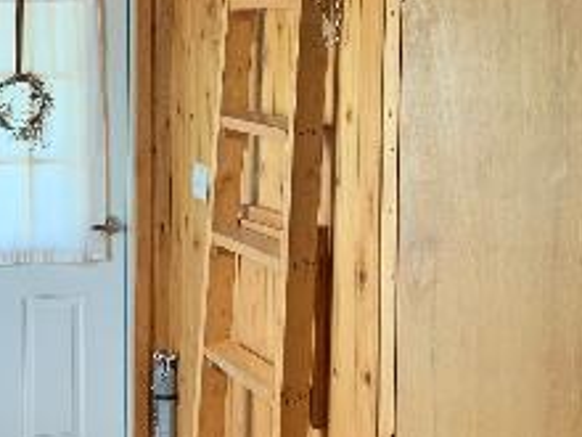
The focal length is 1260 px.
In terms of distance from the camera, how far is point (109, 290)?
4613 mm

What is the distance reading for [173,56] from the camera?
4470 millimetres

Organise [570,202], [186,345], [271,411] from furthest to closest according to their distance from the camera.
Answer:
1. [186,345]
2. [271,411]
3. [570,202]

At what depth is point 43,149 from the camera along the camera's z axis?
14.6 feet

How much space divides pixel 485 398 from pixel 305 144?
77cm

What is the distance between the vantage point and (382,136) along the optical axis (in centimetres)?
312

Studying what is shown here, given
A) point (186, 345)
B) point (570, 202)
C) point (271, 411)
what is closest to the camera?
point (570, 202)

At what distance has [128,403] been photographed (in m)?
4.67

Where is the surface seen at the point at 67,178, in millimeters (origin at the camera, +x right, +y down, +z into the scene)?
(-806, -141, 4493)

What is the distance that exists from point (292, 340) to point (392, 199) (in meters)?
0.49

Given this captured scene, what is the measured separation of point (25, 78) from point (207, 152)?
0.74 m

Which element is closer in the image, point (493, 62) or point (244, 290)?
point (493, 62)

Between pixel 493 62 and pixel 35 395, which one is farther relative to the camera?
pixel 35 395

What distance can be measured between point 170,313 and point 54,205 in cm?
58

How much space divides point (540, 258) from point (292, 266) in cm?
68

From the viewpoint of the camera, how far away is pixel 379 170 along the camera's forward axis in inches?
124

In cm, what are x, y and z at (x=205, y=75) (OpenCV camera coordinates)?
(-29, -48, 418)

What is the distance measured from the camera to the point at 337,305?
3372 mm

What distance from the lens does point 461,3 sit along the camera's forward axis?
2940 millimetres

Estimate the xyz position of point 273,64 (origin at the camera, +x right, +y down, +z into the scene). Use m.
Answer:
(-0.05, -0.45, 3.70)

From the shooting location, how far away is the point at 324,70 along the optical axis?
3.29 m

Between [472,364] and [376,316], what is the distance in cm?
28

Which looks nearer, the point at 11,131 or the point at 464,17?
the point at 464,17
